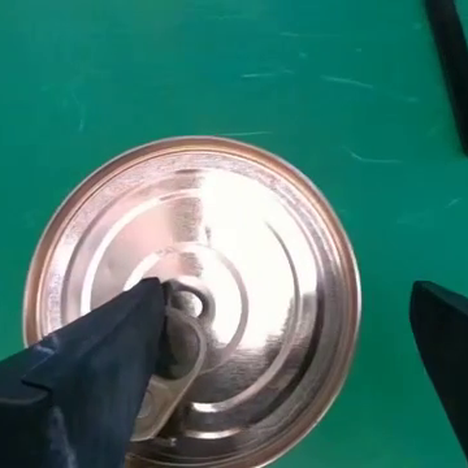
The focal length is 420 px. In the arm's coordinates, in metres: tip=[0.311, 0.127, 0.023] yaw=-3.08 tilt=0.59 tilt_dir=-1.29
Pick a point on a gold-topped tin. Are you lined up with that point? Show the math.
Gold-topped tin: at (193, 293)
Going straight down, the gripper lands at: (296, 306)
Offset right in the picture ≈ -0.026 m
Offset up in the picture ≈ 0.003 m
Picture right, in the arm's axes = (cos(yaw), sin(yaw)) = (cos(-3.08), sin(-3.08)) = (-0.998, -0.062)
Picture up, in the arm's axes = (-sin(yaw), cos(yaw)) = (0.062, -0.998)
Move = offset right × picture right + offset up × picture up = -0.026 × (-0.998, -0.062) + 0.003 × (0.062, -0.998) = (0.026, -0.001) m
Target = tip + move = (0.311, 0.127) + (0.026, -0.001) = (0.337, 0.126) m
Distance to move = √(0.026² + (-0.001)²) = 0.026 m
Lined up (within 0.02 m)? 0.026 ≥ 0.02, so no
